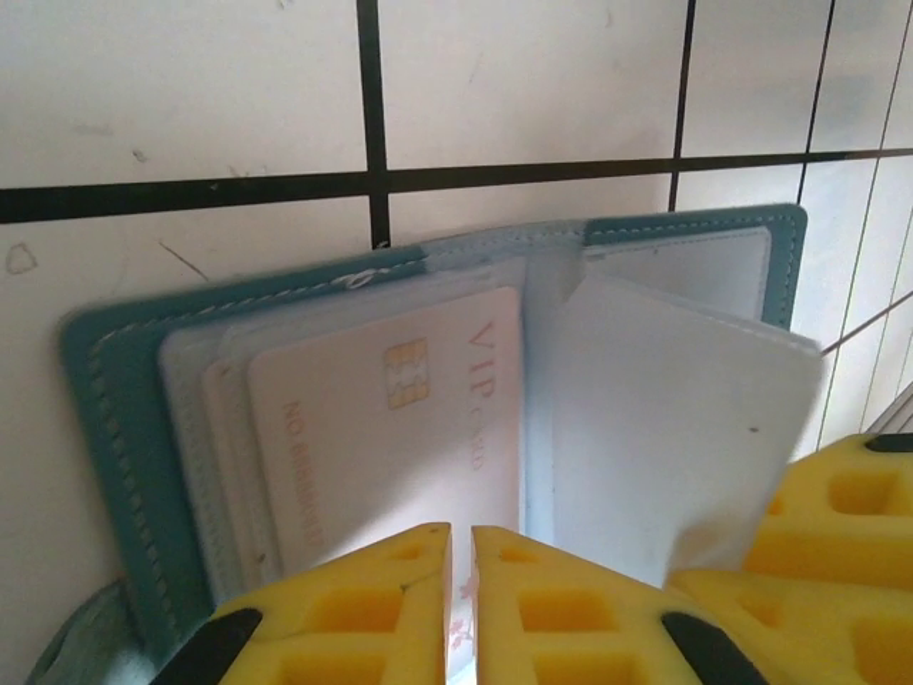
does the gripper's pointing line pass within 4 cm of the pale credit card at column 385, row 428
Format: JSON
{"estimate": true}

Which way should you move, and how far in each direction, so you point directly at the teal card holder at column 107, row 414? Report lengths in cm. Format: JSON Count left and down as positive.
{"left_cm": 4.8, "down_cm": -3.0}

